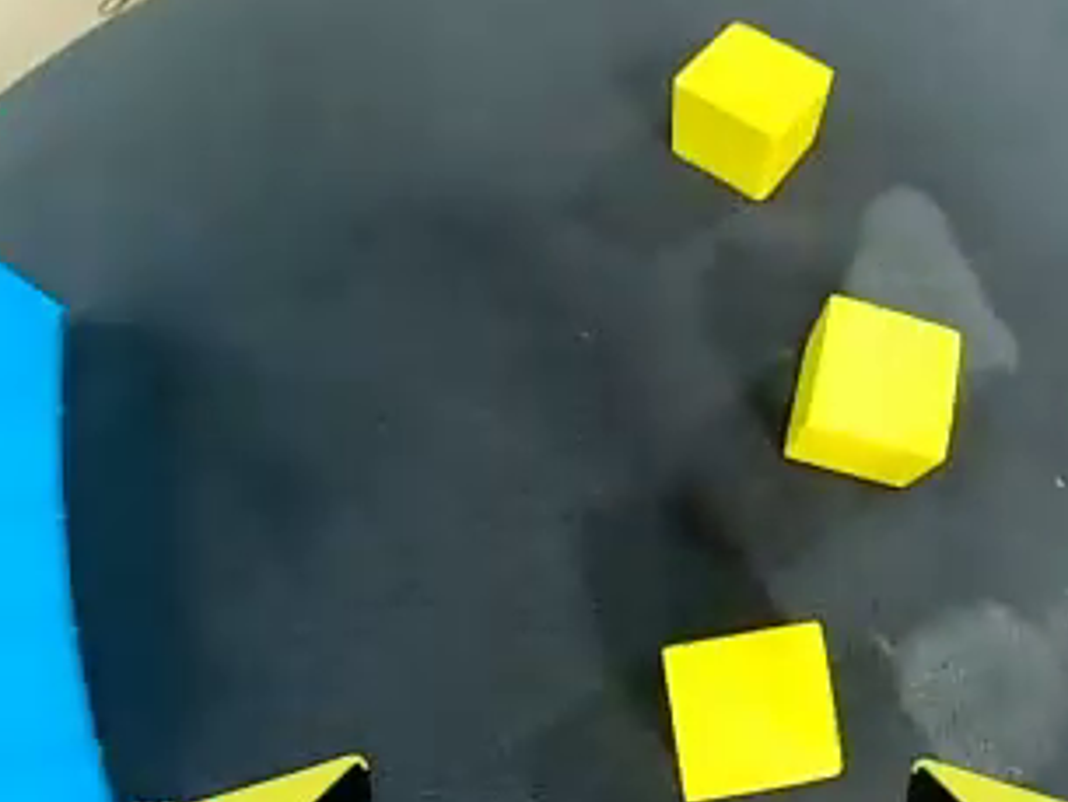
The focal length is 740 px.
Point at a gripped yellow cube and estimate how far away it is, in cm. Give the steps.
Position in the image: (754, 698)
Endpoints: (675, 725), (831, 699)
Span in pixels = √((831 − 675)² + (725 − 699)²) = 158 px
Real span ≈ 3.0 cm
Distance from the camera = focal length × real span ÷ span in pixels = 740 × 3.0 ÷ 158 = 14.1 cm
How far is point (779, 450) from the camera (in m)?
0.171
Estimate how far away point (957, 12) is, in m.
0.201
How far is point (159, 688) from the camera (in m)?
0.162
